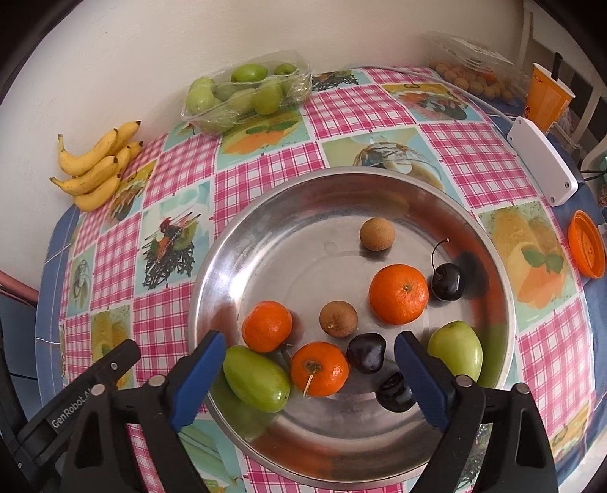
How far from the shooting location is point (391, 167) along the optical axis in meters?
0.205

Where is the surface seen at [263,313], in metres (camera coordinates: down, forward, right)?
(0.030, 0.149, -0.029)

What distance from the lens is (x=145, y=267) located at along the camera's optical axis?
0.742 ft

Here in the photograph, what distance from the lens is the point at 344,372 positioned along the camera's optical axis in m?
0.133

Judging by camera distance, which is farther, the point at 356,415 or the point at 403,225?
the point at 403,225

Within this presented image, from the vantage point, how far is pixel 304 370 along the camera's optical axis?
132 mm

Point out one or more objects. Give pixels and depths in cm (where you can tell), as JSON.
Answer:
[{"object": "orange cup", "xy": [546, 99]}, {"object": "orange lid", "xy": [586, 245]}, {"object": "round metal plate", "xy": [304, 247], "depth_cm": 19.2}, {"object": "cherry", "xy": [366, 353], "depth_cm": 13.8}, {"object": "mandarin", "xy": [320, 369], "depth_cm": 12.9}, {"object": "white box", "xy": [541, 165]}]

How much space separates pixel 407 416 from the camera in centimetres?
13.3

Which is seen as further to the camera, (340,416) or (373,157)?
(373,157)

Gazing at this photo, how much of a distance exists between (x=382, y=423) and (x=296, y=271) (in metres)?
0.137

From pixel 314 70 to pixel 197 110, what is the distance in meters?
0.214

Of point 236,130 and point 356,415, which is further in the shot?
point 236,130

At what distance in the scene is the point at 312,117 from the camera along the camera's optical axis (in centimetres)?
25.0

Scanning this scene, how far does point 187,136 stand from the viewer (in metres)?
0.306

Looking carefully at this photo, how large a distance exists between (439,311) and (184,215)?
0.271 meters

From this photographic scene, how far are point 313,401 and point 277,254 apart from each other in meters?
0.121

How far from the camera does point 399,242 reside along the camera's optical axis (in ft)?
0.582

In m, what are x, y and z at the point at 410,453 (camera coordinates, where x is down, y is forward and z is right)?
(0.126, 0.109, 0.069)
